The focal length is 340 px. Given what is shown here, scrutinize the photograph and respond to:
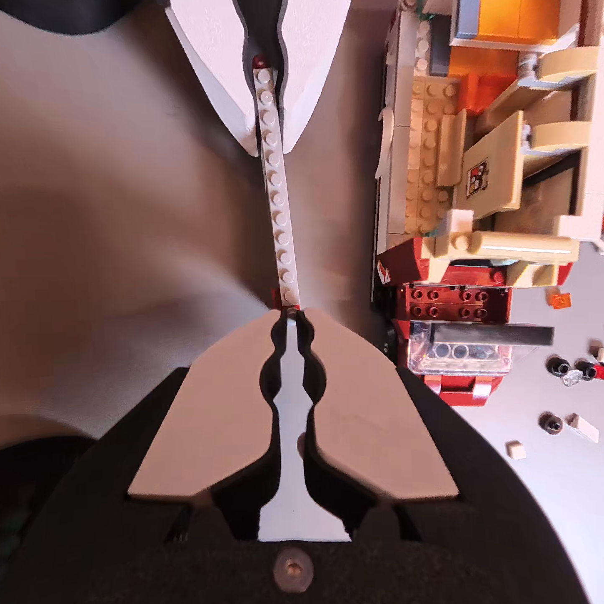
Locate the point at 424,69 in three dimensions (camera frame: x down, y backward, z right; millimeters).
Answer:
(-105, -169, 56)

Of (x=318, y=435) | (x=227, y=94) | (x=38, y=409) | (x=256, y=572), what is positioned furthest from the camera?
(x=38, y=409)

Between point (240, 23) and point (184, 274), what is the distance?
10.6cm

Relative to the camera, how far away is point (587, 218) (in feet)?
0.417

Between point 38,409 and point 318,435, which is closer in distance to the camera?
point 318,435

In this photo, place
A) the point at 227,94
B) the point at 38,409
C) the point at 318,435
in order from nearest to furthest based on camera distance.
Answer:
1. the point at 318,435
2. the point at 227,94
3. the point at 38,409

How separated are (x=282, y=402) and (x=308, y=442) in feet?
0.379

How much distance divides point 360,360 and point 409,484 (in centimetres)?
4.0

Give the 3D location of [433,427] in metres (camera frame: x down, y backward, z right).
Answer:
(0.030, -0.075, 0.030)

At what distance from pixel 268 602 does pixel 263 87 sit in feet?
0.545

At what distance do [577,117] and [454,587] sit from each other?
6.30 inches

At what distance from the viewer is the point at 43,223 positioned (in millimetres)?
175

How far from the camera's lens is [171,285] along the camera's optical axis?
0.180 m

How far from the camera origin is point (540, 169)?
0.149m

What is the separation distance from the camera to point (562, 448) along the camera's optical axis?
197 millimetres

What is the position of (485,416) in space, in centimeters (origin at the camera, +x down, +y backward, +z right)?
(6.9, -19.4, 10.8)

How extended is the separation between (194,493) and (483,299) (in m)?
0.155

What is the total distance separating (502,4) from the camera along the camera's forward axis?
14.6 centimetres

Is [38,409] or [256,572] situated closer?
[256,572]

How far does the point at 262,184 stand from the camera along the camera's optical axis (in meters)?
0.185

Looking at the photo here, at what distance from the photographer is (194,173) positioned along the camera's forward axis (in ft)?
0.598

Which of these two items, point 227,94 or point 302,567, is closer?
point 302,567

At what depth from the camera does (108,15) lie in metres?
0.175
